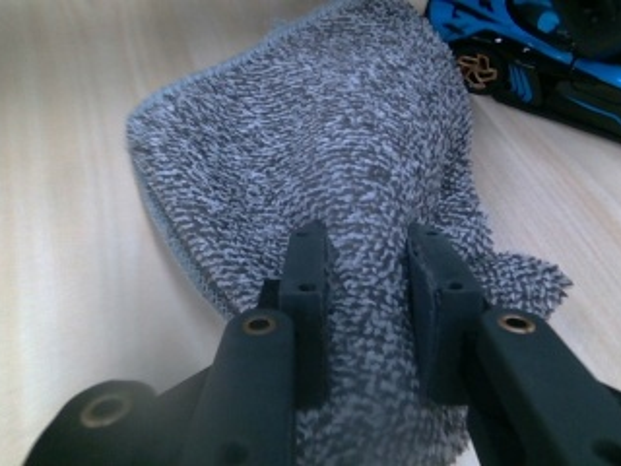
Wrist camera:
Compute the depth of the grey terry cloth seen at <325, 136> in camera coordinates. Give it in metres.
0.10 m
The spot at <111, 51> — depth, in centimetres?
20 cm
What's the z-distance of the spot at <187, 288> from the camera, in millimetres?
146 mm
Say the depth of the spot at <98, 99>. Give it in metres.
0.19 m
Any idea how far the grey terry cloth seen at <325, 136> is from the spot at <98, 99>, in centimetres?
13 cm
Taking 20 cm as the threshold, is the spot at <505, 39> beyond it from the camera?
no
